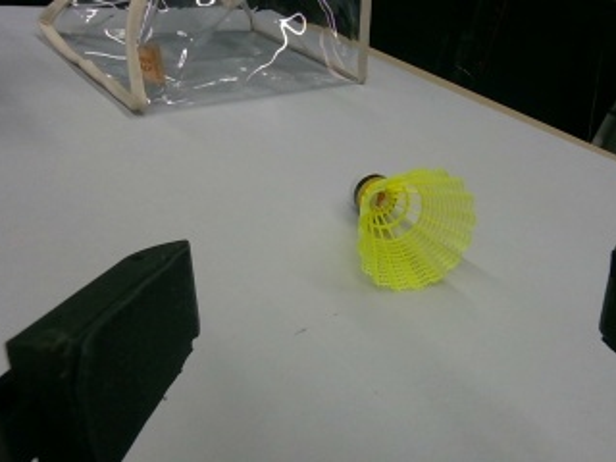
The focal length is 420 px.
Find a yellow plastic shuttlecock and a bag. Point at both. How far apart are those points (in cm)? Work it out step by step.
Yellow plastic shuttlecock: pixel (412, 245), depth ≈ 23.8 cm
Bag: pixel (172, 52), depth ≈ 42.9 cm
Offset across the image ≈ 29.5 cm
Depth offset = 42.9 − 23.8 = 19.1 cm
Distance = √(offset across the image² + depth offset²) = √(29.5² + 19.1²) = 35.1 cm
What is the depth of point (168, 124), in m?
0.313
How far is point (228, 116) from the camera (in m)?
0.342
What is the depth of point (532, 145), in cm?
41.4
